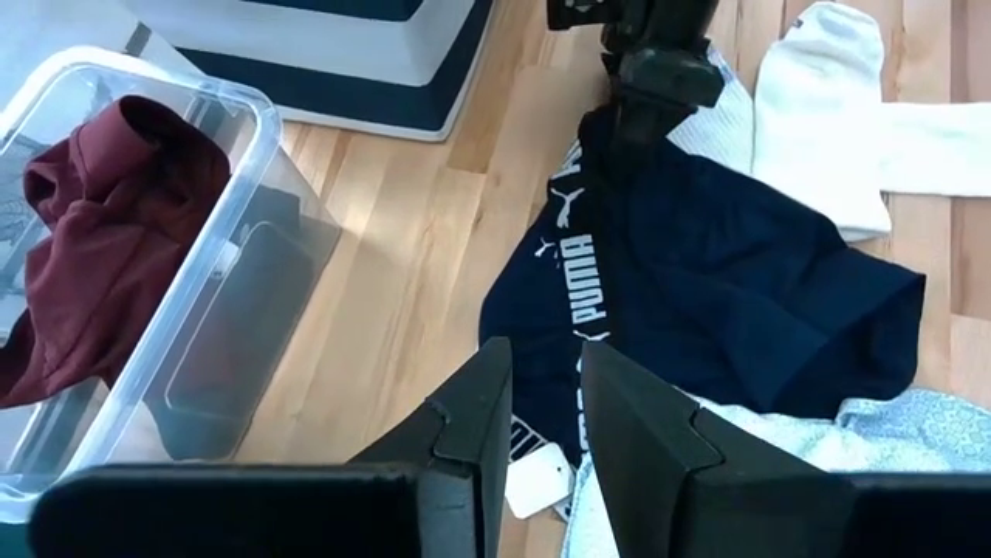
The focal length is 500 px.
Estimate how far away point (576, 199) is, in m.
0.41
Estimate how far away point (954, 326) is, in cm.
36.0
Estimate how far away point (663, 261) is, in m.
0.39
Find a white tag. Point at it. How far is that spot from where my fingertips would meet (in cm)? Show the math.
Where the fingertips would meet: pixel (545, 371), depth ≈ 11.0 cm
White tag: pixel (534, 481), depth ≈ 35.5 cm
Forward = object depth − fingertip depth = 35.5 − 11.0 = 24.5 cm
Right of the fingertips ≈ 1.5 cm
Down from the fingertips ≈ 12.1 cm
Distance = √(forward² + right² + down²) = √(24.5² + 1.5² + 12.1²) = 27.4 cm
